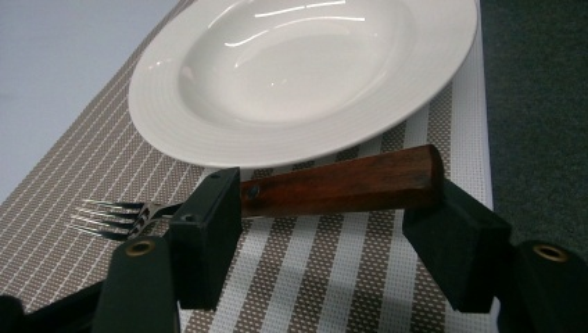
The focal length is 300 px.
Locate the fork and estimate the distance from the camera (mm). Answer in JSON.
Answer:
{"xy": [291, 190], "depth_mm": 94}

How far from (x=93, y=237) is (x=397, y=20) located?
0.23 meters

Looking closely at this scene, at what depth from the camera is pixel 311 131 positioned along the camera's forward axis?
0.14 meters

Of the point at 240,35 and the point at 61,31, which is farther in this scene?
the point at 61,31

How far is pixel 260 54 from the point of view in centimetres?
23.1

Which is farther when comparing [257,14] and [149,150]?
[257,14]

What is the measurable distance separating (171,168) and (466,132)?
0.574 feet

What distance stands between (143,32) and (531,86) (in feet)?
4.01

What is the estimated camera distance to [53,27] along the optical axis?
405mm

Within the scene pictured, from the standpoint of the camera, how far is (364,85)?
0.602 feet

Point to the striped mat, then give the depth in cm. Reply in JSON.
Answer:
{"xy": [333, 276], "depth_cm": 13.1}

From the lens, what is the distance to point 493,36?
121.2cm

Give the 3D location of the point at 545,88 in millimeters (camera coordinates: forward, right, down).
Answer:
(1016, 856, -265)

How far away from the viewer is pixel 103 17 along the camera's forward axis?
381 millimetres

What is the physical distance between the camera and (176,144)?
0.505 feet

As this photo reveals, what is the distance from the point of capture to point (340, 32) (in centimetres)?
22.1

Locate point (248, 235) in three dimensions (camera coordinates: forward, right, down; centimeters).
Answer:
(15.3, -2.3, 3.5)

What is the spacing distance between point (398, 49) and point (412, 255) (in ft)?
0.39

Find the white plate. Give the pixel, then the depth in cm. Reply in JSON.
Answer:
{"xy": [298, 68], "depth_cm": 21.1}

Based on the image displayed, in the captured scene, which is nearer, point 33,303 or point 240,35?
point 33,303
